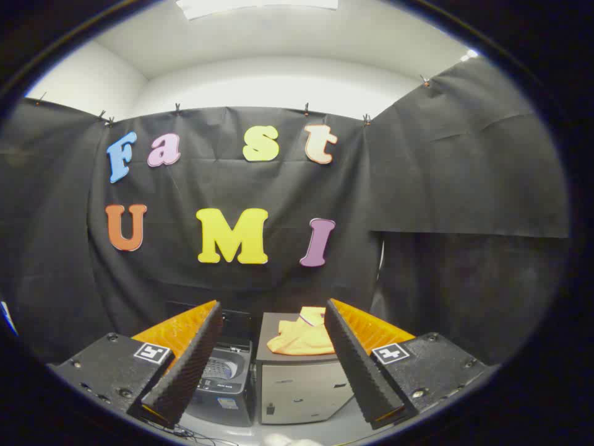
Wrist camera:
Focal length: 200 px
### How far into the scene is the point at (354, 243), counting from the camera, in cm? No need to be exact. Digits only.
104

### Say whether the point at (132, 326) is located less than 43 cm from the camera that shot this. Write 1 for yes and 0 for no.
0

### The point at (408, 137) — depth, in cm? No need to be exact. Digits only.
75

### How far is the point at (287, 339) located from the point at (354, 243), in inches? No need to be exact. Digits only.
27

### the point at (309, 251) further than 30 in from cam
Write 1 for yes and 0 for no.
1

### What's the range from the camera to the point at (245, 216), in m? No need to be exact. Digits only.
0.95

